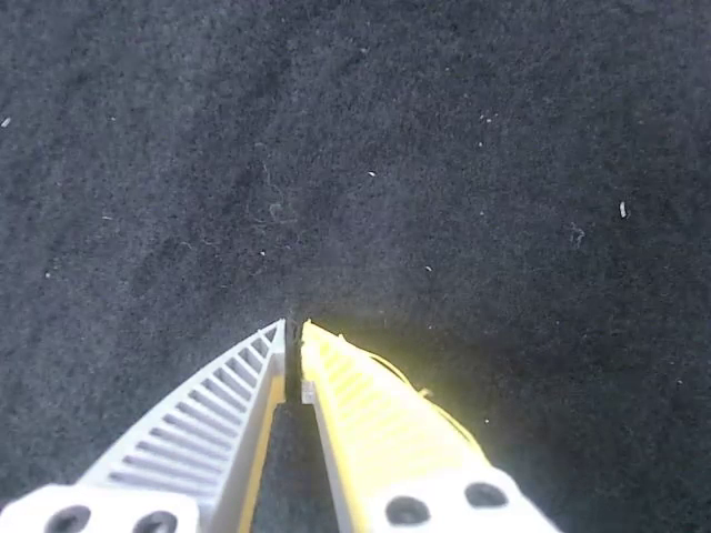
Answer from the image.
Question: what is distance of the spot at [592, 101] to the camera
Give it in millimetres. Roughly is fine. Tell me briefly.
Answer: It's about 137 mm away.

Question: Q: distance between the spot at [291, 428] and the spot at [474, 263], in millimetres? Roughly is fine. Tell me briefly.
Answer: About 64 mm, straight-line.

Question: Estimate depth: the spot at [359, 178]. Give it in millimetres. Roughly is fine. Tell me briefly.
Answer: Roughly 136 mm.

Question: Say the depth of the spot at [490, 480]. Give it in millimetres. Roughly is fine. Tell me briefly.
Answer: About 76 mm.

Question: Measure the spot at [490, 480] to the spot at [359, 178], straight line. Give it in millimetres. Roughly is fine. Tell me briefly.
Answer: Roughly 84 mm in a straight line.

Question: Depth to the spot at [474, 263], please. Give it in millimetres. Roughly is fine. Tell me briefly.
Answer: Depth: 134 mm.

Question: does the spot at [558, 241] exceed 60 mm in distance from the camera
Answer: Yes

